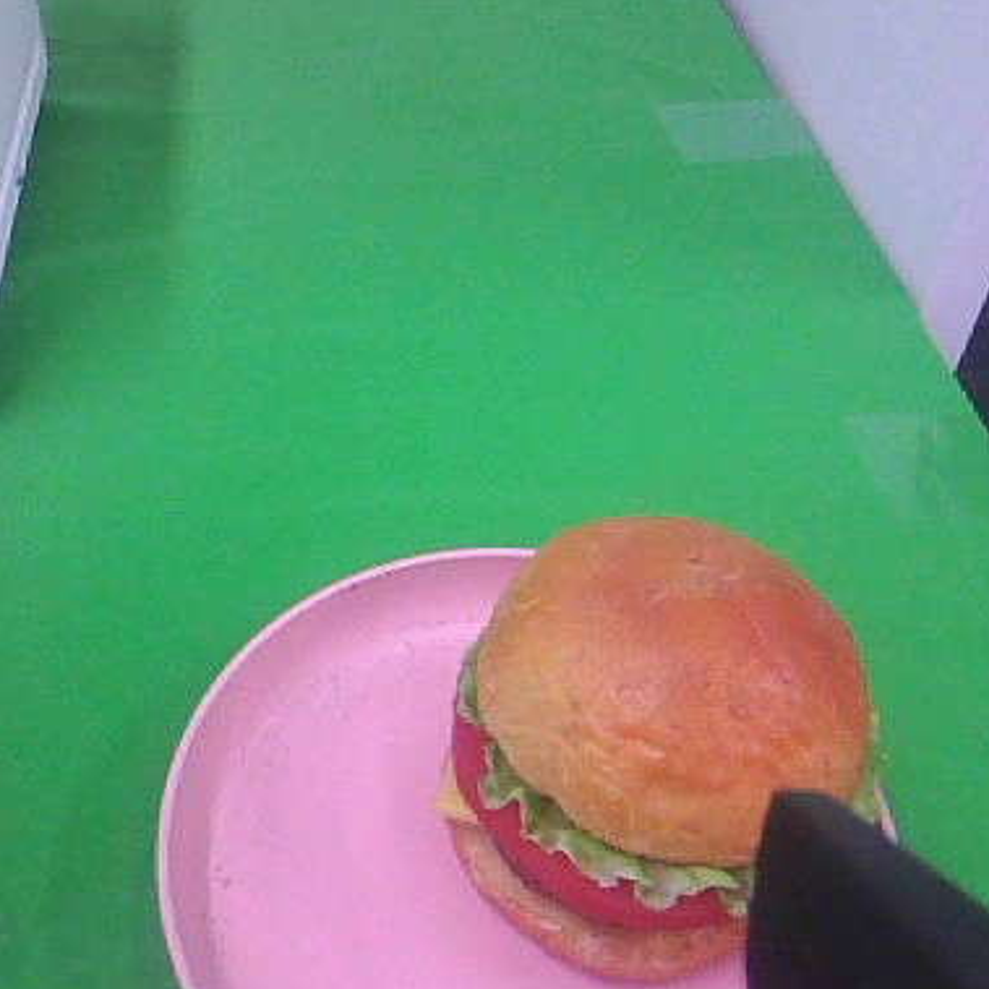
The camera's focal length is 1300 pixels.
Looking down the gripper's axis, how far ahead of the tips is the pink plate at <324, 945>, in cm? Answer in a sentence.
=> Looking down the gripper's axis, the fingertips are behind the pink plate at <324, 945> by 19.4 centimeters.
